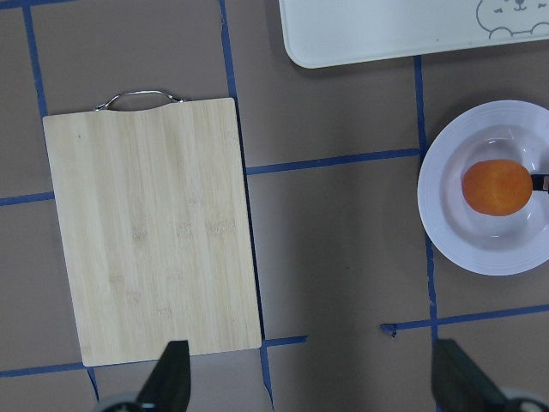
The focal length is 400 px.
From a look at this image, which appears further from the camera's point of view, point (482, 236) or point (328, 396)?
point (328, 396)

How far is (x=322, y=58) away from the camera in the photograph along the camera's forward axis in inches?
19.83

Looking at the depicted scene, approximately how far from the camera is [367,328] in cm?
55.4

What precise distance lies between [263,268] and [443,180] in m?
0.262

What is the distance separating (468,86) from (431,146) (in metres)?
0.103

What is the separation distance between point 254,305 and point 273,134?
23.1cm

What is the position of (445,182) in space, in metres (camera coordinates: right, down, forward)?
(0.218, -0.033, 0.514)

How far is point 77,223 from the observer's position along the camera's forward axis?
0.517 metres

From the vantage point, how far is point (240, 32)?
0.500 m

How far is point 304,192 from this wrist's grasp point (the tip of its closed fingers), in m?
0.377

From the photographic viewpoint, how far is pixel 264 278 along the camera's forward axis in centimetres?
54.0

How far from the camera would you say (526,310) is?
1.831 feet

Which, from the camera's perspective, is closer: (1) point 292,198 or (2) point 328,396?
(1) point 292,198

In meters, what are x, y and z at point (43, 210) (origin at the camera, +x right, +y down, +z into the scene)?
(-0.305, 0.004, 0.520)

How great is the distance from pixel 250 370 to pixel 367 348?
0.167m

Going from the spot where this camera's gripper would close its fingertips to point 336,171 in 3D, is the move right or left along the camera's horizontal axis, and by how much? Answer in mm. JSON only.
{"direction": "right", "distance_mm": 67}

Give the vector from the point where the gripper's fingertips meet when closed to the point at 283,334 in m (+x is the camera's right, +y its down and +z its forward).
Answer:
(-0.003, 0.118, 0.390)

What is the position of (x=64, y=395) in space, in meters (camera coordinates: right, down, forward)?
(-0.295, 0.261, 0.552)

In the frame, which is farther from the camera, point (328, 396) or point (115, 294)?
point (328, 396)

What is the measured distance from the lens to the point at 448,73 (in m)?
0.515

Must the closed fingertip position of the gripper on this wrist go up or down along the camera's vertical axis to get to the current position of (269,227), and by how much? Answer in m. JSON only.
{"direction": "up", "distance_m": 0.032}

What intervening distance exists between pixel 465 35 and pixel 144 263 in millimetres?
509

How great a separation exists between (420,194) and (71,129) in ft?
1.476

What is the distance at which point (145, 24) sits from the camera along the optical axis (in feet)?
1.627

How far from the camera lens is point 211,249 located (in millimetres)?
525
